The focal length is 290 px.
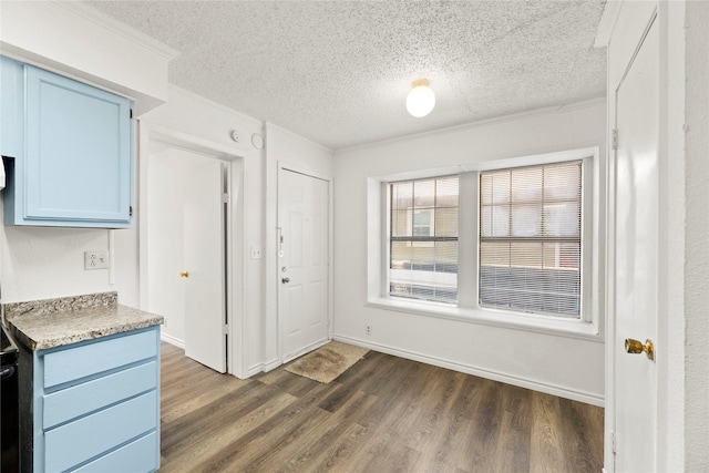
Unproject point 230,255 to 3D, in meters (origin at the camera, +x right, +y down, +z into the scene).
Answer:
(-1.19, 0.18, 2.82)

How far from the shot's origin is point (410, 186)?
3.63m

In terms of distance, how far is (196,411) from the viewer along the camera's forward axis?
7.32ft

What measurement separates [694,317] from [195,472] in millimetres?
2276

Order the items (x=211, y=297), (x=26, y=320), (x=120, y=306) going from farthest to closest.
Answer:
(x=211, y=297), (x=120, y=306), (x=26, y=320)

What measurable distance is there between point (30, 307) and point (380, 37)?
2440mm

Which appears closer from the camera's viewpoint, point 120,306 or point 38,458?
point 38,458

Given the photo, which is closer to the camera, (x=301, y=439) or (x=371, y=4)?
(x=371, y=4)

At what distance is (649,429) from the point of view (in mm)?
967

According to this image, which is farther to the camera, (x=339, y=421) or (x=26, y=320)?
(x=339, y=421)

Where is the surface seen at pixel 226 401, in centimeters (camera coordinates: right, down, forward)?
(-104, 134, 237)

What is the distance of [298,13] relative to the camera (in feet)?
4.91

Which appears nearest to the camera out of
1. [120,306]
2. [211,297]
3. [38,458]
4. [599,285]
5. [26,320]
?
[38,458]

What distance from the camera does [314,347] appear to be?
11.5 ft

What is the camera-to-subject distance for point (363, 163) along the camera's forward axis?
3572mm

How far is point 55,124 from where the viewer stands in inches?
57.4

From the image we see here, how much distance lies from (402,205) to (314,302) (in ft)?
5.38

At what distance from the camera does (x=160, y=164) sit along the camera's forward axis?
3504 millimetres

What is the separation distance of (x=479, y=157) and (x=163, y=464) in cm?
336

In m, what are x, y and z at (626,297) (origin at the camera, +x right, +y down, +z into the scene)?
(1.19, 0.27, 1.28)

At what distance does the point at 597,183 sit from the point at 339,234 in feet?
8.61

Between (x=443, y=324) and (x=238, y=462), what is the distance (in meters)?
2.15

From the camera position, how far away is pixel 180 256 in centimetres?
343
